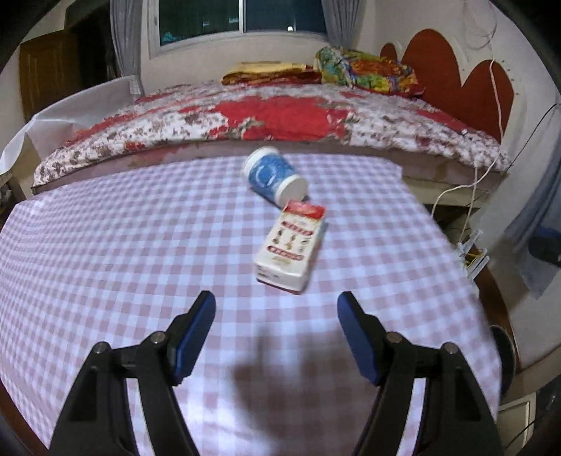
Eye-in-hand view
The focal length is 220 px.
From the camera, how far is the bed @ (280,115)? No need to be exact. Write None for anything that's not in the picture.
The depth of the bed @ (280,115) is 43 cm.
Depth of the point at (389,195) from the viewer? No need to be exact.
The distance between the lens and the point at (389,195) is 33 cm.
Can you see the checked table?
yes
